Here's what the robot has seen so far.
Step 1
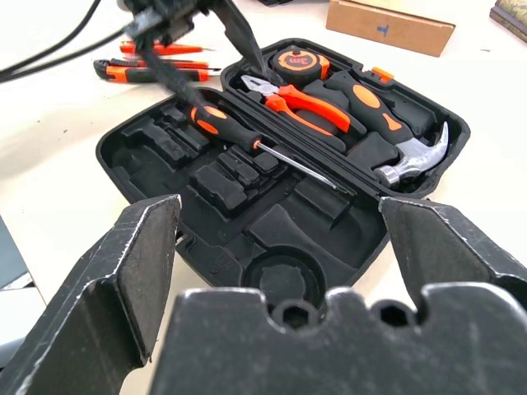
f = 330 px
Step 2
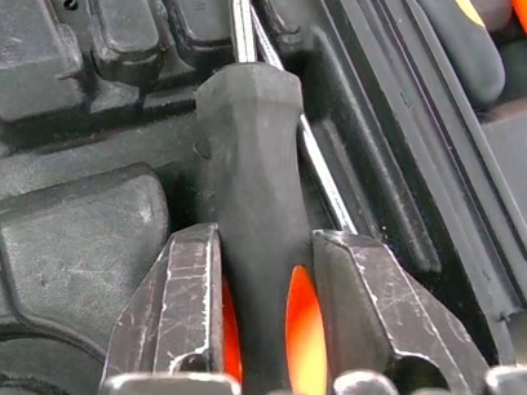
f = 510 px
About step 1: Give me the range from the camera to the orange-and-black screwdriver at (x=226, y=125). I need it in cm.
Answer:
It's 30.7 cm away.
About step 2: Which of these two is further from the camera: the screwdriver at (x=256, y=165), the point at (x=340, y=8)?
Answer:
Probably the point at (x=340, y=8).
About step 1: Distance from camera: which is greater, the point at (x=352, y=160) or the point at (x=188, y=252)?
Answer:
The point at (x=352, y=160) is farther.
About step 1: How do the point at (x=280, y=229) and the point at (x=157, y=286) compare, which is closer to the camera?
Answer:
Going with the point at (x=157, y=286).
